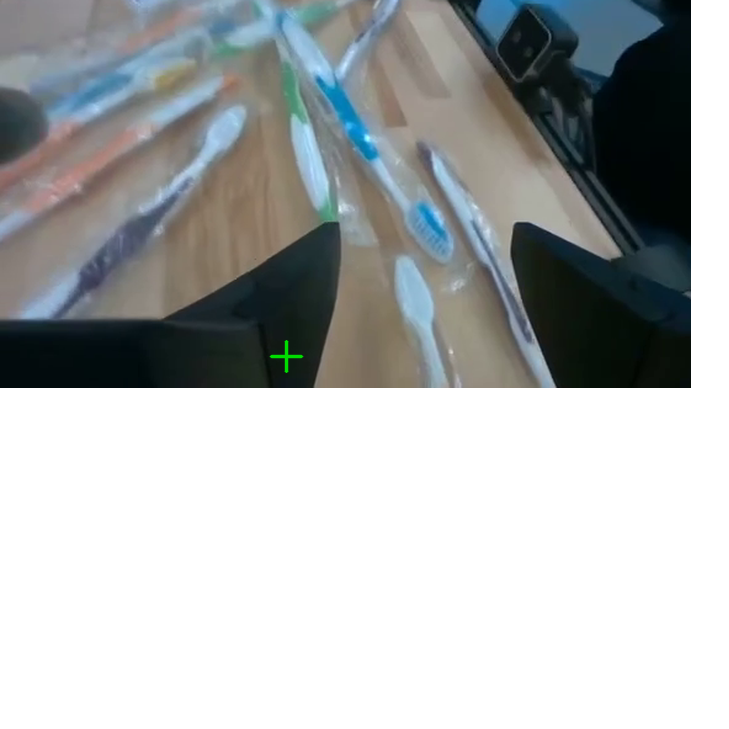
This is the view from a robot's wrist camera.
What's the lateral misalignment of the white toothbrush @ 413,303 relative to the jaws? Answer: 0.4 centimetres to the left.
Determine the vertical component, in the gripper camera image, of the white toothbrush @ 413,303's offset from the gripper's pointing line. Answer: 5.1 centimetres down.
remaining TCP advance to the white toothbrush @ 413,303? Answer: Around 3.8 centimetres.
